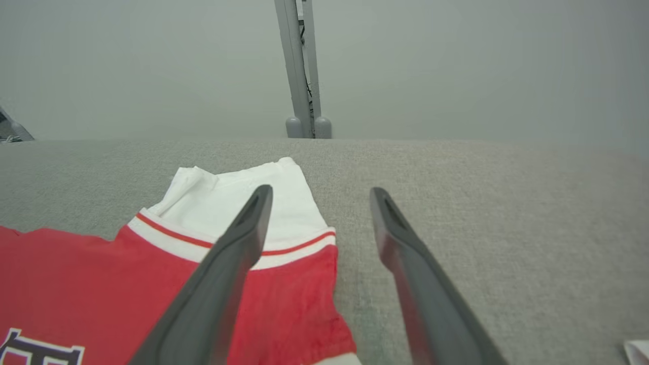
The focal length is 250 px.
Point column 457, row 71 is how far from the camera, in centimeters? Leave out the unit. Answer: 45.9
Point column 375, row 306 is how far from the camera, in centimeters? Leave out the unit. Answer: 14.0
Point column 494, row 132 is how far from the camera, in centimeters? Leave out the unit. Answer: 51.9
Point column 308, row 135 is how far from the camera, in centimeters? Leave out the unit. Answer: 61.3
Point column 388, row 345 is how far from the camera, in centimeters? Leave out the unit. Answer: 12.5
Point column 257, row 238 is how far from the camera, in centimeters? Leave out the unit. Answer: 8.5
